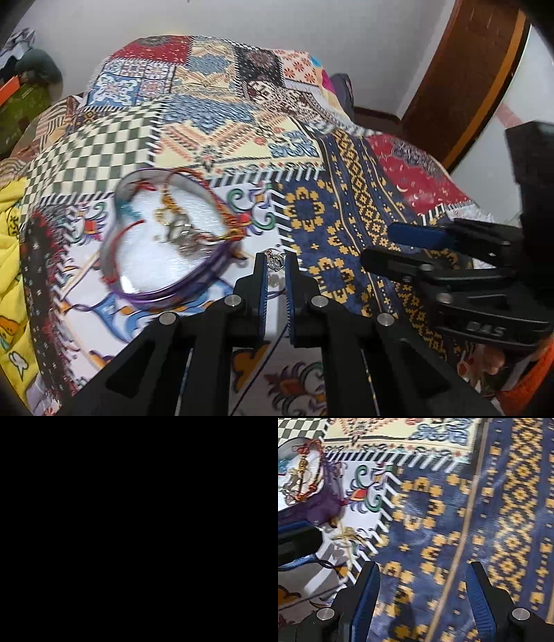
In camera coordinates, the spot at pixel (548, 541) has a depth of 15 cm.
Measured in 3D, the distance from the spot at pixel (317, 606) to the spot at pixel (548, 541) is 17 cm.
The front-to-back separation from the spot at pixel (451, 607) back to the spot at pixel (435, 522) is 3 cm.
